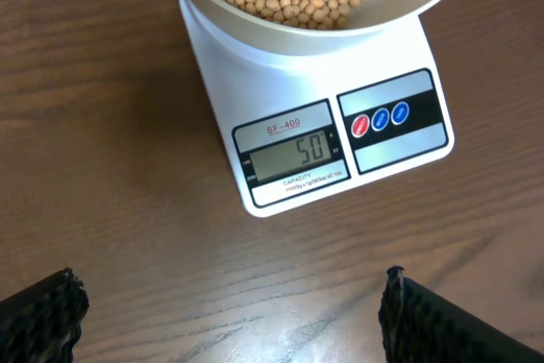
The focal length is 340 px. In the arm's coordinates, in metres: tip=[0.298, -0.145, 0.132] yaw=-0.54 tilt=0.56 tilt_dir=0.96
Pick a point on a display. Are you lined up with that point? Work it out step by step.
Display: at (301, 152)
Going straight down, the gripper lands at: (224, 245)
Error right in the picture ≈ 0.049 m
Error up in the picture ≈ 0.062 m
Picture right, in the arm's axes = (cos(yaw), sin(yaw)) = (cos(-0.54), sin(-0.54)) = (0.858, -0.514)
Picture up, in the arm's axes = (-sin(yaw), cos(yaw)) = (0.514, 0.858)
Move = error right · picture right + error up · picture up = 0.049 · (0.858, -0.514) + 0.062 · (0.514, 0.858) = (0.074, 0.028) m
New position = tip + move = (0.298, -0.145) + (0.074, 0.028) = (0.372, -0.117) m
Distance to move = √(0.074² + 0.028²) = 0.079 m
Lined up (within 0.02 m)? 0.079 ≥ 0.02, so no
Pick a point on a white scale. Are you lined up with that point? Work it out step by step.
White scale: at (334, 121)
Going straight down, the gripper lands at: (224, 245)
Error right in the picture ≈ 0.070 m
Error up in the picture ≈ 0.083 m
Picture right, in the arm's axes = (cos(yaw), sin(yaw)) = (cos(-0.54), sin(-0.54)) = (0.858, -0.514)
Picture up, in the arm's axes = (-sin(yaw), cos(yaw)) = (0.514, 0.858)
Move = error right · picture right + error up · picture up = 0.070 · (0.858, -0.514) + 0.083 · (0.514, 0.858) = (0.103, 0.035) m
New position = tip + move = (0.298, -0.145) + (0.103, 0.035) = (0.401, -0.110) m
Distance to move = √(0.103² + 0.035²) = 0.109 m
Lined up (within 0.02 m)? 0.109 ≥ 0.02, so no
